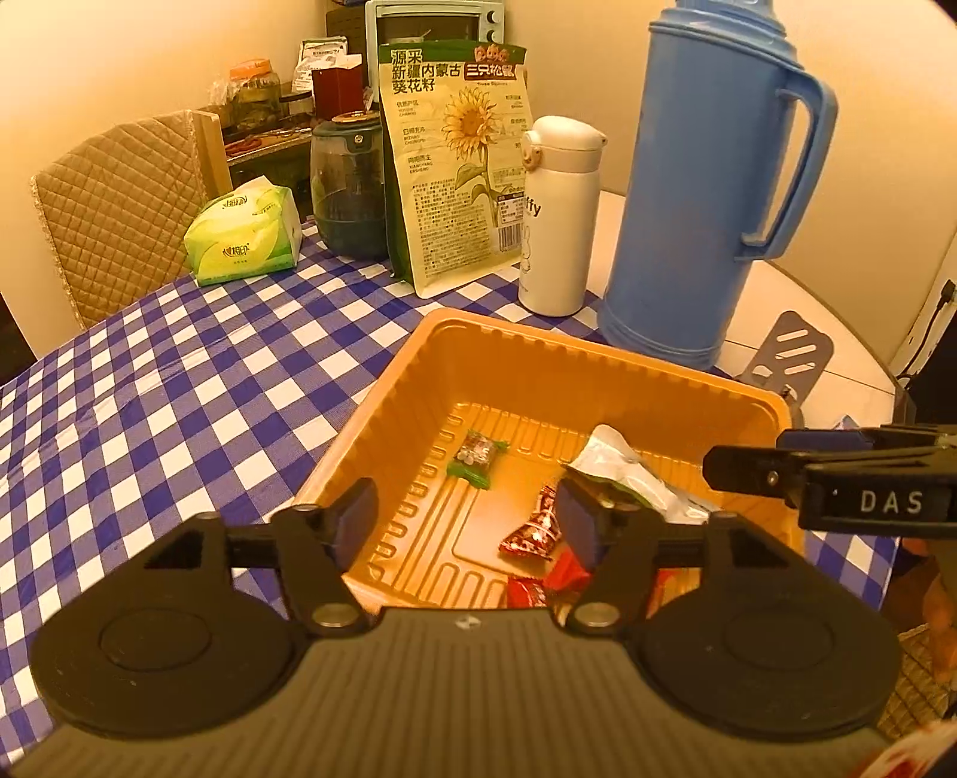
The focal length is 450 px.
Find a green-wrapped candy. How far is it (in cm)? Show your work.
Position in the image: (476, 458)
Edges: (466, 480), (485, 436)
Span in pixels = sqrt((485 - 466)^2 + (480 - 436)^2) = 48 px
Real span: about 3.3 cm
Depth = focal length * real span / span in pixels = 450 * 3.3 / 48 = 30.9 cm
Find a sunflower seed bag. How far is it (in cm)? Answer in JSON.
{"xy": [455, 162], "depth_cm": 42.3}
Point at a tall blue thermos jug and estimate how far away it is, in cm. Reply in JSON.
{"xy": [712, 180], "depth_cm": 26.4}
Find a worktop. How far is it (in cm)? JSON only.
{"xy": [150, 383], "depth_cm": 35.9}
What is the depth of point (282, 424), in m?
0.334
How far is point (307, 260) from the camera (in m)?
0.522
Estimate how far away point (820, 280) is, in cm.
74.0
